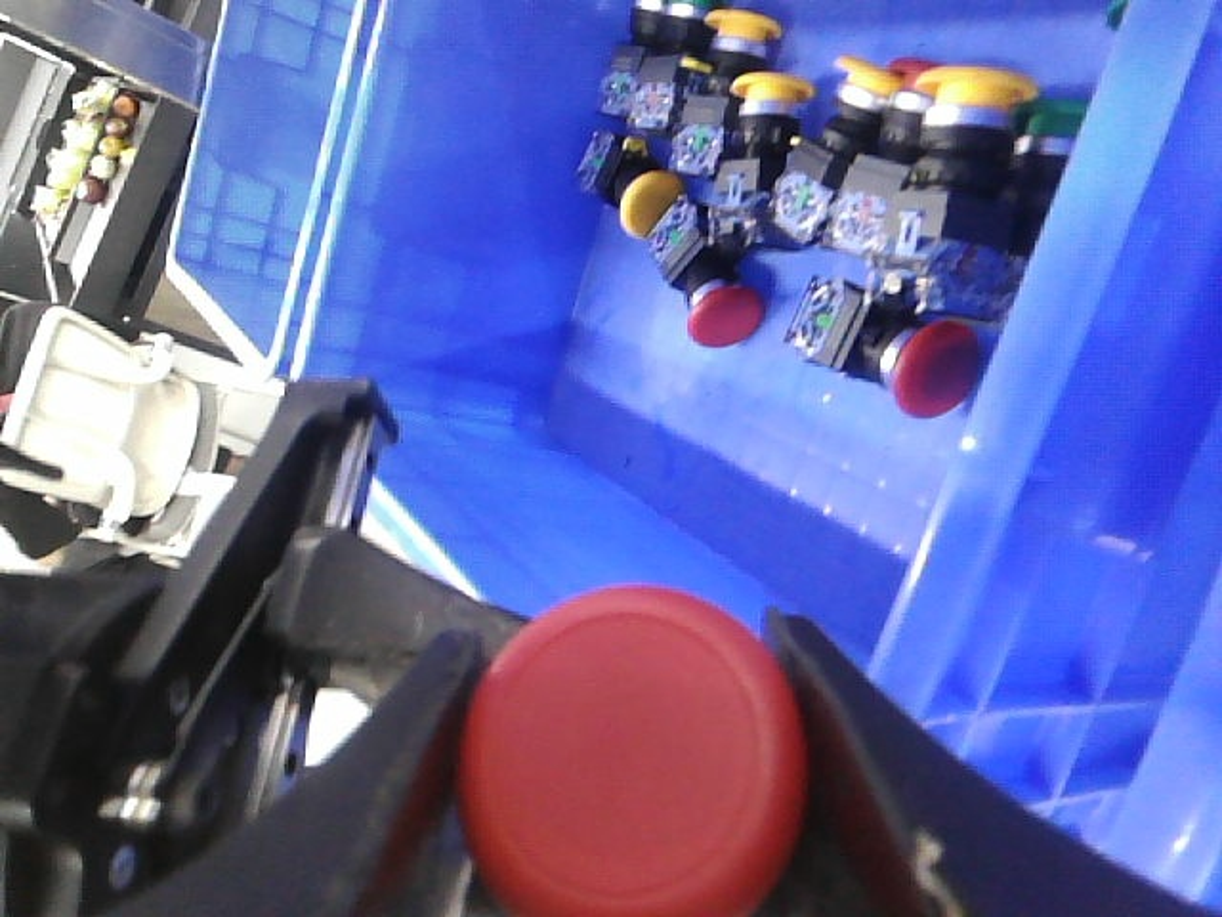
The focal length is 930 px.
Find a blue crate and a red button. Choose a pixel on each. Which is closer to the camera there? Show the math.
Blue crate: at (1012, 554), depth ≈ 18.3 cm
Red button: at (634, 765), depth ≈ 9.3 cm
Comparison: 9.3 < 18.3
Closer to the camera: red button
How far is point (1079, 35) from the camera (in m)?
0.35
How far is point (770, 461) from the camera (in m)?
0.44
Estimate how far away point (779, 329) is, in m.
0.45
